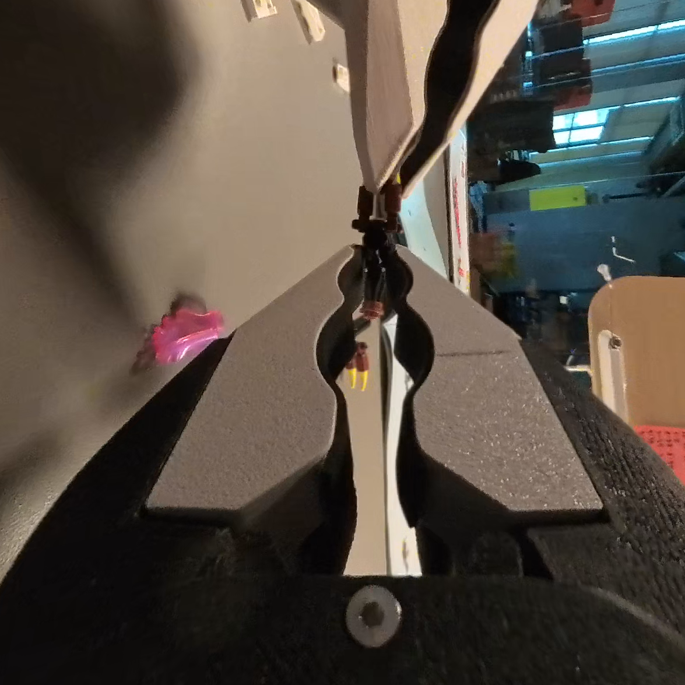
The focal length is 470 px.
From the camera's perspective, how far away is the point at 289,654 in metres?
0.05

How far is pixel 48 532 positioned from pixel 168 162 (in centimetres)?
9.5

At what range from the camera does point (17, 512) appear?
98mm

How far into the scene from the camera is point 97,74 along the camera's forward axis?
0.11 meters

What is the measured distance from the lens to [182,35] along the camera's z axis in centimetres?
13.0

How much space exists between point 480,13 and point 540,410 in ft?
0.34

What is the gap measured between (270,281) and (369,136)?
7.2 cm

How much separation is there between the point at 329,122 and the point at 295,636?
0.714ft

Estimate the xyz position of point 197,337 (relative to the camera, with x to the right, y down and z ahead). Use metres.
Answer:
(-0.039, -0.003, 0.134)

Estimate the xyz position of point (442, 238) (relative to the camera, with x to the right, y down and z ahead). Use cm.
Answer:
(10.9, -11.4, 48.6)

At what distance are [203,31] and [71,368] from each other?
0.11m

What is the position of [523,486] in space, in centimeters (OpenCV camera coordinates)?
(2.6, 2.0, 6.8)

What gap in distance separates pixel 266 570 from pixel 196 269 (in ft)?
0.32

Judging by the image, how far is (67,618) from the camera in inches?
2.37

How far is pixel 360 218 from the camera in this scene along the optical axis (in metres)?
0.14

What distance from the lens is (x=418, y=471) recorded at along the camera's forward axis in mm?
73

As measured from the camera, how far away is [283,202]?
18.3 cm

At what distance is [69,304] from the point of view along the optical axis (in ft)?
0.34
